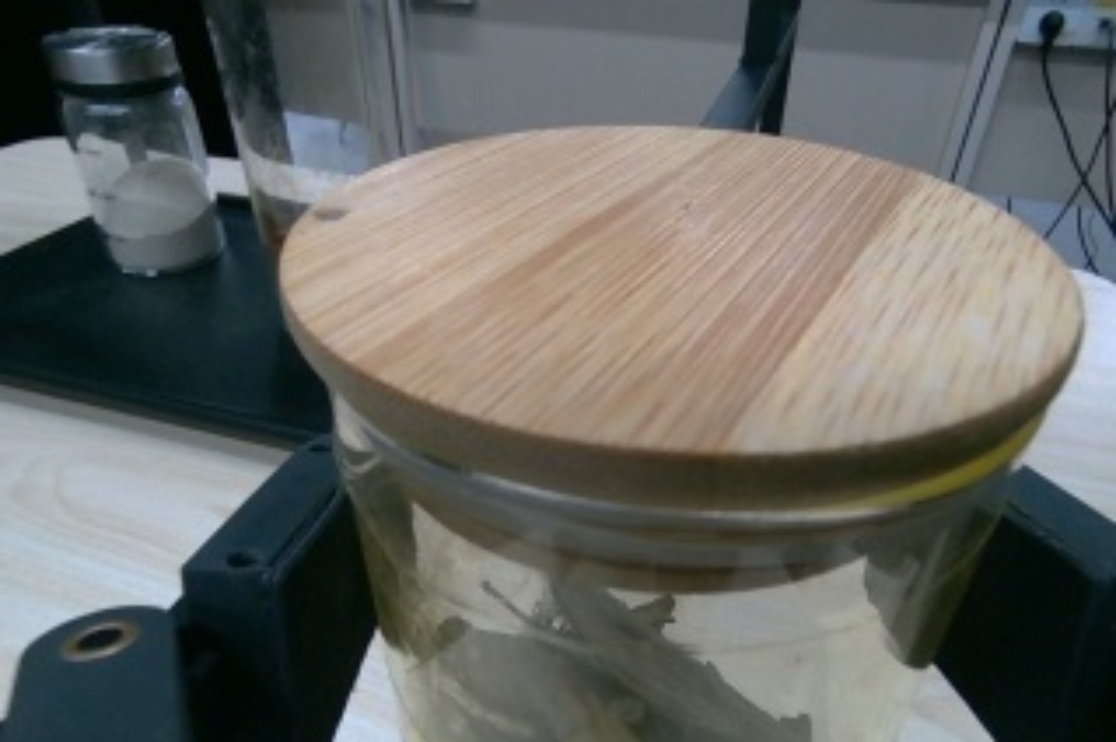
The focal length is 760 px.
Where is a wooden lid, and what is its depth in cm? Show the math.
Location: (659, 316)
Edges: (286, 296), (1079, 337)
Size in pixels = sqrt((1079 - 286)**2 + (337 - 296)**2) = 794 px
Physical size ~ 6.3 cm
Depth = focal length * physical size / size in pixels = 760 * 6.3 / 794 = 6.0 cm
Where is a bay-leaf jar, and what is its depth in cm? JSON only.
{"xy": [690, 348], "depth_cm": 5.6}
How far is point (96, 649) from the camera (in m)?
0.064
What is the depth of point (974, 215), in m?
0.077
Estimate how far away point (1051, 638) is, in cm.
7.2
